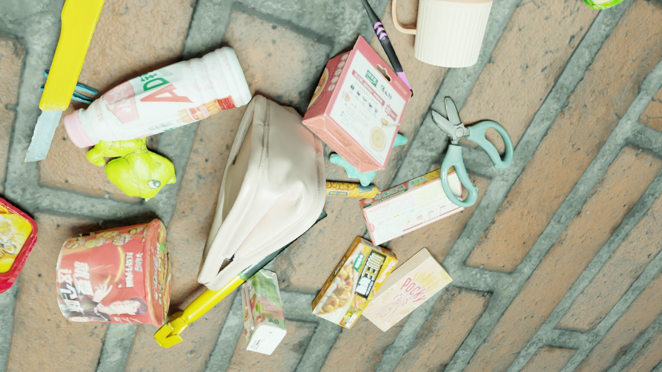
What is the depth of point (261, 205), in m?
0.524
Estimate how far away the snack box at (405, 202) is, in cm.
73.1
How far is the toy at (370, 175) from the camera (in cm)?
66.2
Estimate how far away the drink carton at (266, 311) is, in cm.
69.5
